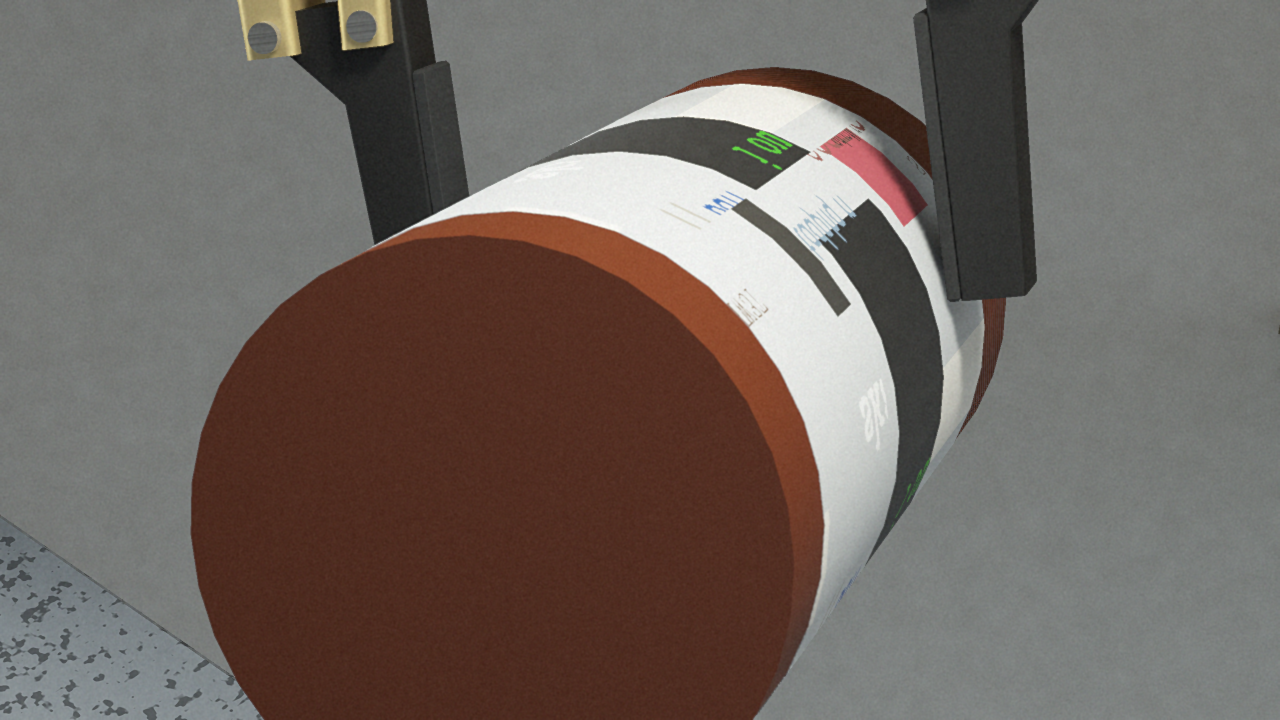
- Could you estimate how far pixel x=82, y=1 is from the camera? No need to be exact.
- 252 cm
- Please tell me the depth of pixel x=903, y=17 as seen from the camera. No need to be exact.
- 251 cm
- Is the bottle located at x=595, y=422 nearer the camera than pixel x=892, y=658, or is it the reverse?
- The bottle located at x=595, y=422
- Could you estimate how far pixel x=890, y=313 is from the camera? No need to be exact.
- 39 cm
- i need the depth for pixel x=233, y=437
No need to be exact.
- 34 cm
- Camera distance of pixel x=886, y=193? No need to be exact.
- 42 cm
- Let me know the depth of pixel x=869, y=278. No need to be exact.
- 39 cm
